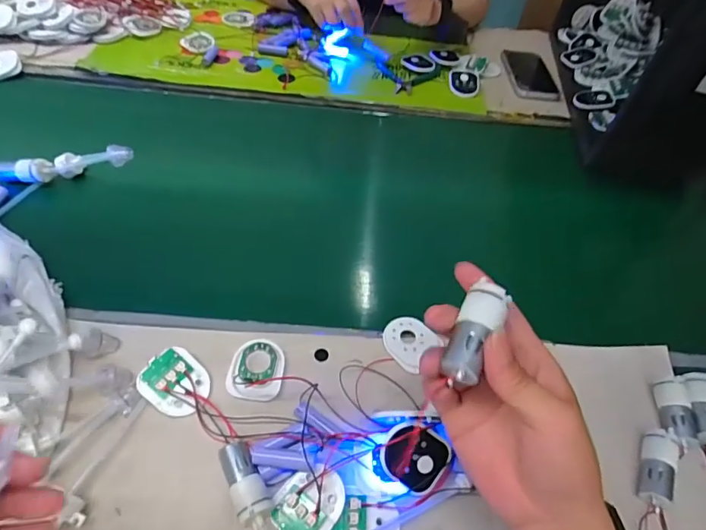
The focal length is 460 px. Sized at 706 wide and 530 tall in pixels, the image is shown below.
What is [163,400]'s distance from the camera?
15.74 inches

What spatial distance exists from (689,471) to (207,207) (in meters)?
0.65

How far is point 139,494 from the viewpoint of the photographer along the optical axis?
36.6 centimetres

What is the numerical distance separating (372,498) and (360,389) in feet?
0.29

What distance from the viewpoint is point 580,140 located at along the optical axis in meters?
0.71

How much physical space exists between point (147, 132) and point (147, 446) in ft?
1.70

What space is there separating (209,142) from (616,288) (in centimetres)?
71.8

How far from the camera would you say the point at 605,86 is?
0.79 m

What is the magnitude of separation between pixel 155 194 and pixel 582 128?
65.9cm

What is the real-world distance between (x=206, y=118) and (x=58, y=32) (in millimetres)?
306

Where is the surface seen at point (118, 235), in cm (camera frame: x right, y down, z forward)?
(-32.5, -4.2, 64.5)

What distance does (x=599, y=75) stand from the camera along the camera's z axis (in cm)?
82.8

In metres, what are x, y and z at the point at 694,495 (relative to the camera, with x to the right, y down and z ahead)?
(0.288, 0.194, 0.391)

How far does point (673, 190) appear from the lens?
712mm

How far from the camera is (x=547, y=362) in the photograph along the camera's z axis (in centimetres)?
28.9

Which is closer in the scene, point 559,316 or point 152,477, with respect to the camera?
point 152,477

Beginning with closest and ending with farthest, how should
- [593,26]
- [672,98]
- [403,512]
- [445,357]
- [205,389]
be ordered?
[445,357]
[403,512]
[205,389]
[672,98]
[593,26]

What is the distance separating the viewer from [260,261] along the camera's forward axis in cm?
72.5

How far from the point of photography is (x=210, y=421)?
0.40 m

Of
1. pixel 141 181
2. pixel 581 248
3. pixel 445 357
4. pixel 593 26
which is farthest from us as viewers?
pixel 593 26

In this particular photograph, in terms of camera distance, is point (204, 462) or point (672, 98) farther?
point (672, 98)

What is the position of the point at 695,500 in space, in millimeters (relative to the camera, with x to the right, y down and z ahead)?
(287, 197, 389)

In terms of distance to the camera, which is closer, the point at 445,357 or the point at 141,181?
the point at 445,357
